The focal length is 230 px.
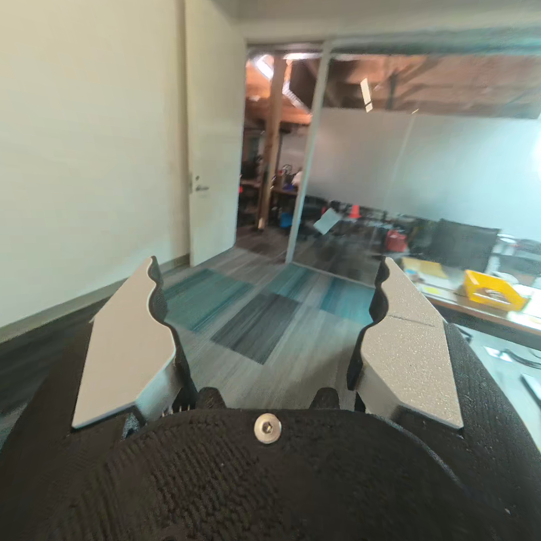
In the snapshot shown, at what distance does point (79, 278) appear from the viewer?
1.75 meters

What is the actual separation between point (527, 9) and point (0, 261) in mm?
3952

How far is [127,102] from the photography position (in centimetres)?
170.3

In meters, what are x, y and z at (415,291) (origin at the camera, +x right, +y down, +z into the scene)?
(0.062, 0.009, 0.097)

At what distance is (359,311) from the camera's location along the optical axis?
91.87 inches

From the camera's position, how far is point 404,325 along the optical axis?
8.0 centimetres

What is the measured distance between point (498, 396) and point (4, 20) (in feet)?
6.91

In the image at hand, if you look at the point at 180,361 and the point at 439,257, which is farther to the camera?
the point at 439,257

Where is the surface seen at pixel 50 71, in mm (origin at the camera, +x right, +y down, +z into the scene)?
(-1246, -1133, 1292)

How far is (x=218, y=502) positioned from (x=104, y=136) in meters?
2.22

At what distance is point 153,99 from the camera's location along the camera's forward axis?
1870 millimetres

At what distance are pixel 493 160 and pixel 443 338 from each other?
2971 millimetres

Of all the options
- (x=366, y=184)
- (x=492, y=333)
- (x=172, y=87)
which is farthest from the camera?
(x=366, y=184)

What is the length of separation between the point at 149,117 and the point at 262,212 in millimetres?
2732

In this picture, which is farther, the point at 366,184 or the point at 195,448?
the point at 366,184

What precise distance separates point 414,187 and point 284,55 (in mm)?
2669

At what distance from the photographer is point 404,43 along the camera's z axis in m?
2.08

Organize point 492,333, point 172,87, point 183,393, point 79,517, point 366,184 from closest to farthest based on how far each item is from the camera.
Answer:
point 79,517, point 183,393, point 492,333, point 172,87, point 366,184

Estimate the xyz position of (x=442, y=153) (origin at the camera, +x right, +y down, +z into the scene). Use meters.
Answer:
(1.654, -1.121, 2.190)

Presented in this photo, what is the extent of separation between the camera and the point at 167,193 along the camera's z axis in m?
2.28

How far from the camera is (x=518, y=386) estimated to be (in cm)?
171.7

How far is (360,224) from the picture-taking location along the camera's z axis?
15.380 feet

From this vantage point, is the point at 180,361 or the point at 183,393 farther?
the point at 183,393
